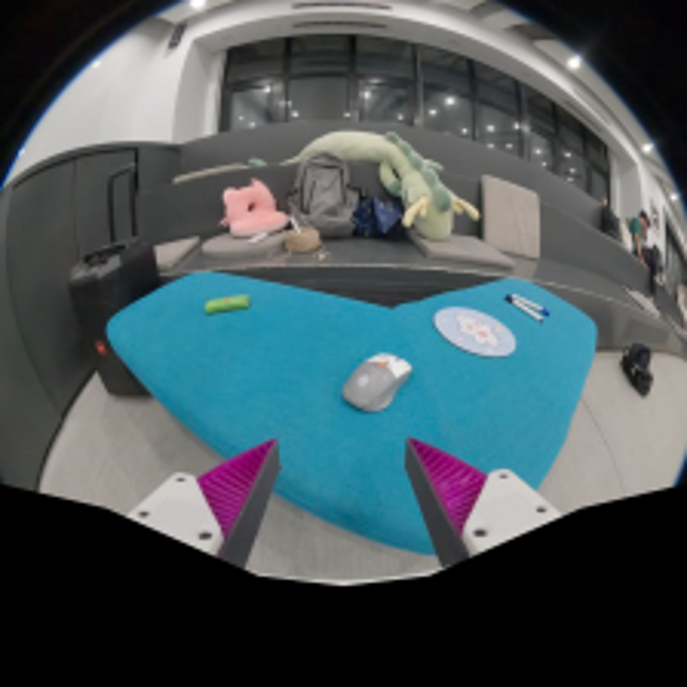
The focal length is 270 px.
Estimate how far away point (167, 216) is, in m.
1.22
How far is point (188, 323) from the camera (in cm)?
54.9
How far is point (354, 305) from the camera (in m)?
0.64
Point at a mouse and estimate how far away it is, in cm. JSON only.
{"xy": [375, 381], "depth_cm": 37.2}
